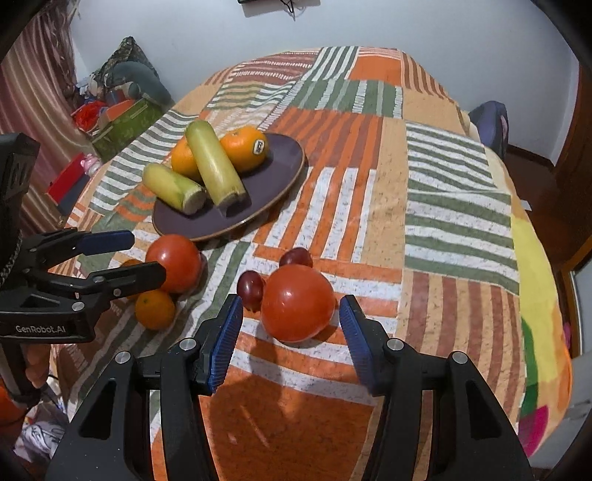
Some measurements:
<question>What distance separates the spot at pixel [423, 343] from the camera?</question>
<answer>0.116 m.</answer>
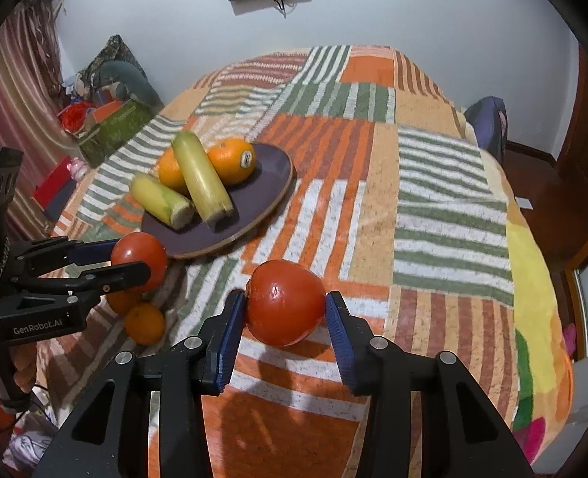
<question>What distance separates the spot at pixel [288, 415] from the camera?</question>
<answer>0.116 m.</answer>
